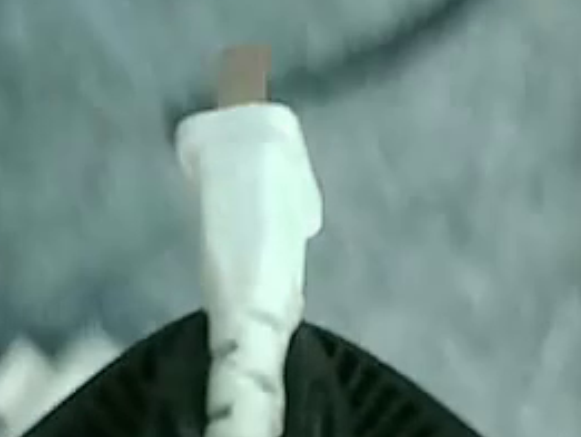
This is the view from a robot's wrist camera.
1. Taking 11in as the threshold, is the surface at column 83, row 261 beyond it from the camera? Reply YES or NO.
NO
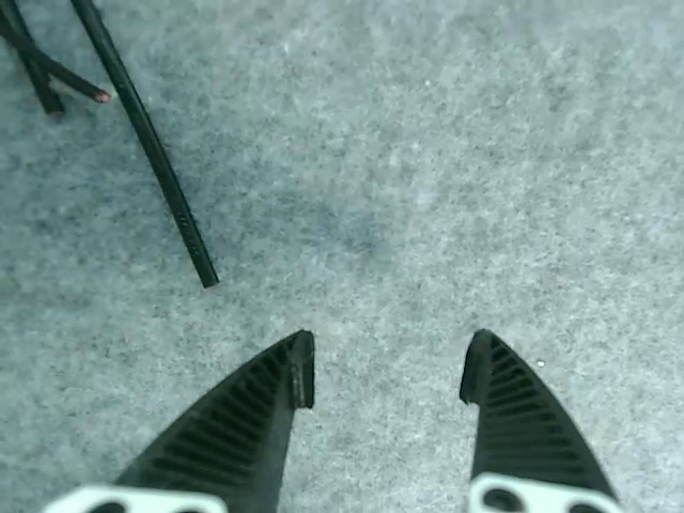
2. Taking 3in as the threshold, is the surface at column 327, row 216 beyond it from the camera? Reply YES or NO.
YES
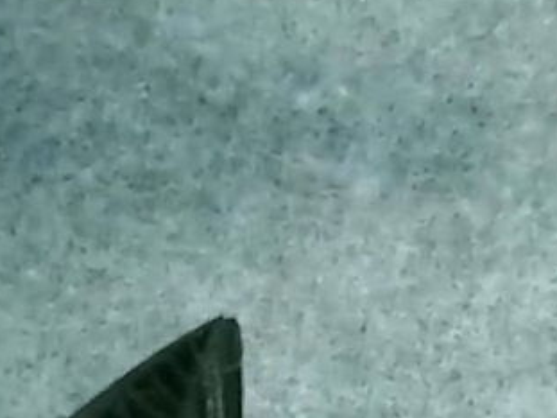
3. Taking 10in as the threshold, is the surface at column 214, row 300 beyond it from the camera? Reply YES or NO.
NO
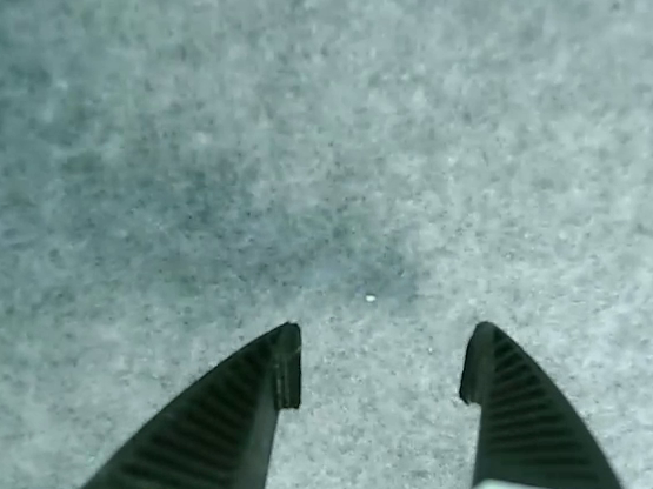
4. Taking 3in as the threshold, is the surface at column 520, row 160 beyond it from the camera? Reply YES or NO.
YES
